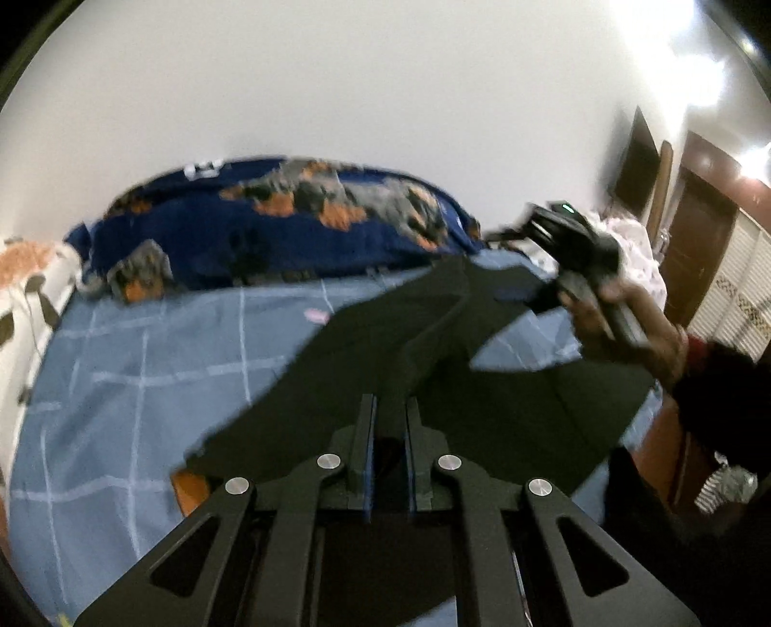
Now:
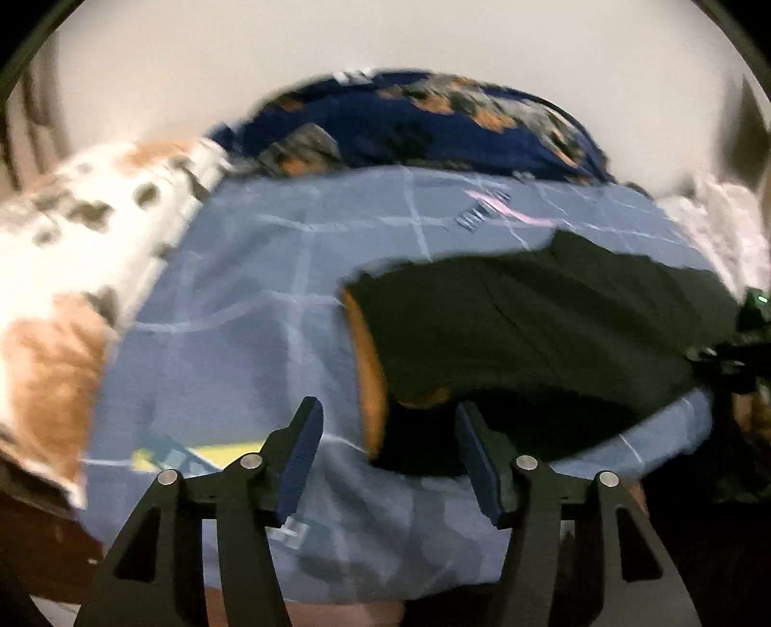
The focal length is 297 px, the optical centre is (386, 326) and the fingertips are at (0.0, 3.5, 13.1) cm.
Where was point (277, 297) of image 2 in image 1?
[115, 483]
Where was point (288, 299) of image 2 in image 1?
[125, 485]
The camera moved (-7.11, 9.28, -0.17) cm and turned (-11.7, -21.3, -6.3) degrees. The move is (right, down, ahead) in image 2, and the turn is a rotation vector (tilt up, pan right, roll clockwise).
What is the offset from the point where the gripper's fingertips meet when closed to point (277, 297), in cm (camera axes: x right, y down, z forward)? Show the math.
Same point in image 1: (115, 483)
Lens distortion: too large to triangulate
Depth ≈ 23.8 cm
Right of the camera ≈ -9.2 cm
Down from the camera ≈ -2.4 cm
Offset = (right, down, depth) - fingertips = (-9.2, -2.4, 23.8) - (0.0, 3.5, 13.1) = (-9.2, -5.9, 10.7) cm
Between the fingers? no
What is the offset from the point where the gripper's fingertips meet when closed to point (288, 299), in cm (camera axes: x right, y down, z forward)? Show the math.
Same point in image 1: (125, 485)
Lens distortion: too large to triangulate
Depth ≈ 23.6 cm
Right of the camera ≈ -8.1 cm
Down from the camera ≈ -2.3 cm
Offset = (right, down, depth) - fingertips = (-8.1, -2.3, 23.6) - (0.0, 3.5, 13.1) = (-8.1, -5.8, 10.5) cm
Between the fingers? no
